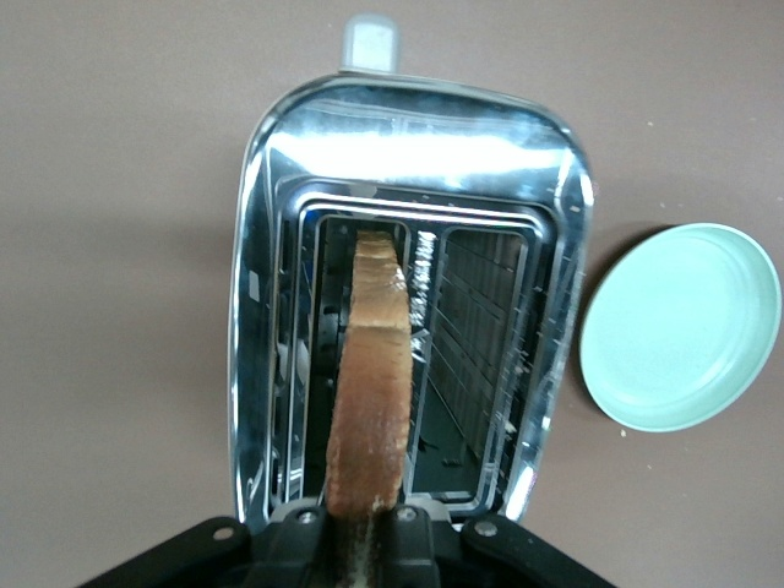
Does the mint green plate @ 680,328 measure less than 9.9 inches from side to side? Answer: yes
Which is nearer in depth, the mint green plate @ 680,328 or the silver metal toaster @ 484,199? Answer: silver metal toaster
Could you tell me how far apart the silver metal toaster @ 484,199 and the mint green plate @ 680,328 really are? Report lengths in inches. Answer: 13.8
